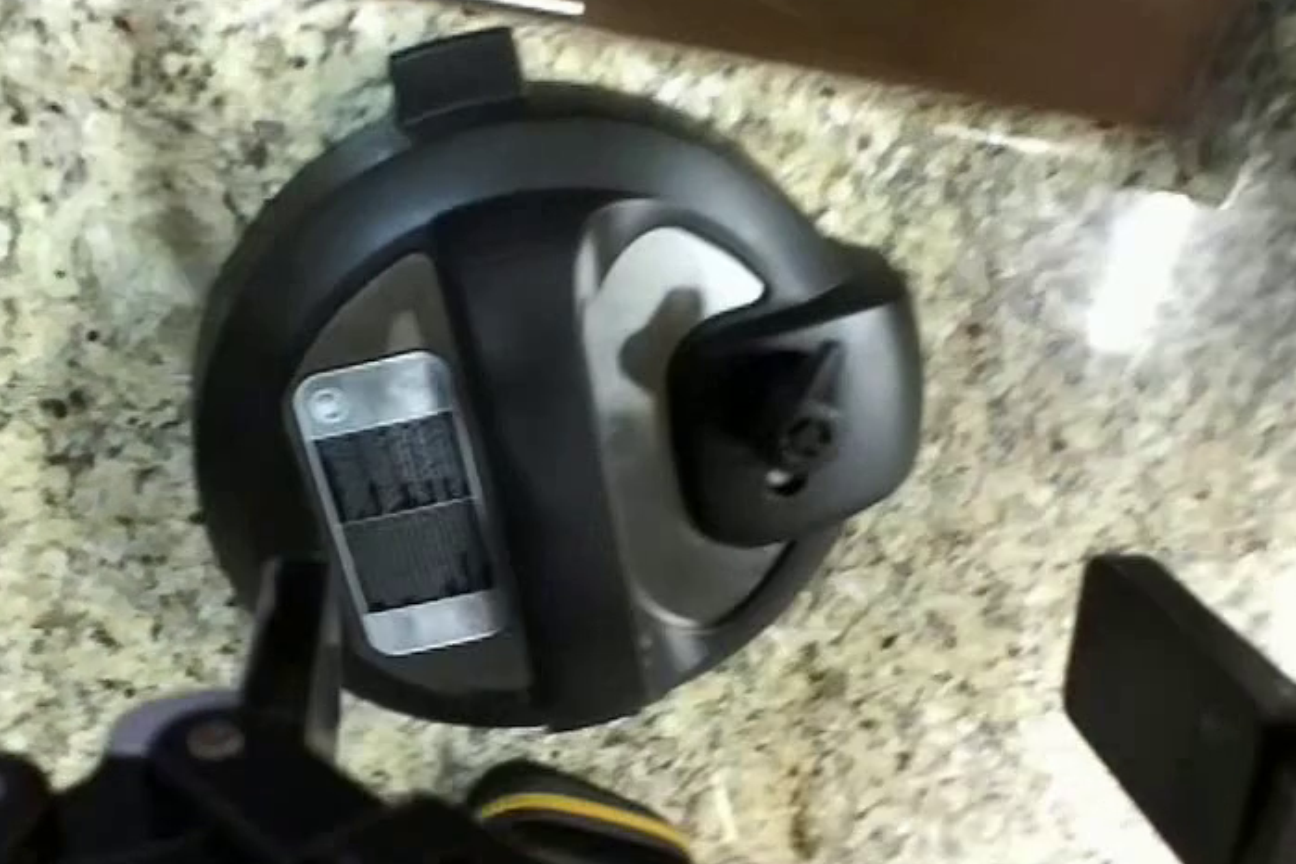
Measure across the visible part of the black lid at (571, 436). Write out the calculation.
Actual size ≈ 21.6 cm
Edges: (281, 191), (780, 612)
Size in pixels = √((780 - 281)² + (612 - 191)²) = 653 px
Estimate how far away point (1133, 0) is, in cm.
54.5
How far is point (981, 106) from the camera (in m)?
0.447
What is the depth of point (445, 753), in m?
0.530
